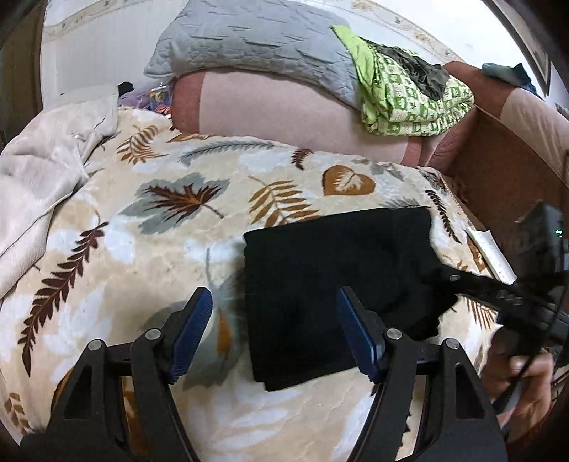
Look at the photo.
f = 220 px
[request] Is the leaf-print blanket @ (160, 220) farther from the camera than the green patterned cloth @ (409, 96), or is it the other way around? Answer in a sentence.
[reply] The green patterned cloth sits farther back.
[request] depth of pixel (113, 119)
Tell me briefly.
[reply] About 41.3 centimeters.
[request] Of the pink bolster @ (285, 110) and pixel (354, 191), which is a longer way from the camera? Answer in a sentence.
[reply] That's the pink bolster @ (285, 110).
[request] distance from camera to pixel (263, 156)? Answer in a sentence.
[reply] It's roughly 43.9 centimeters from the lens.
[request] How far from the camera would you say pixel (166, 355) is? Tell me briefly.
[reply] 6.4 centimeters, roughly.
